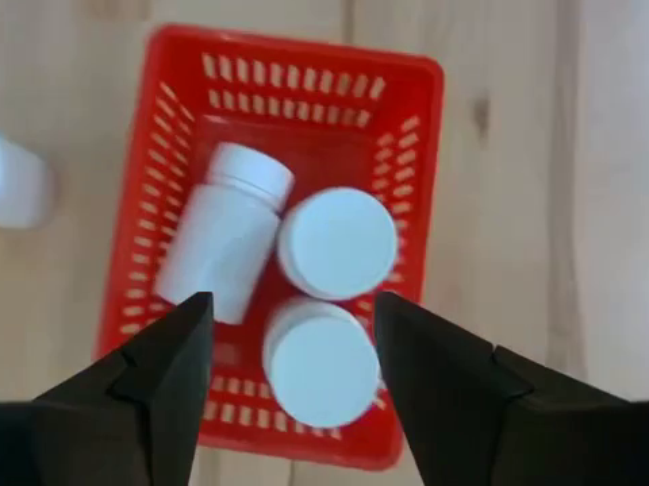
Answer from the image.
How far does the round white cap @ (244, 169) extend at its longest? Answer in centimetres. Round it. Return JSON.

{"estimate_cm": 3}

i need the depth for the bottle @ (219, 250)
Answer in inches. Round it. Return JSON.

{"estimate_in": 7}

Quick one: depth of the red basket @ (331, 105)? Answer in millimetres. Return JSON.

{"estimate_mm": 200}

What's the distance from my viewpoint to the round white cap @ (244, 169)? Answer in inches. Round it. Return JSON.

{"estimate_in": 7}

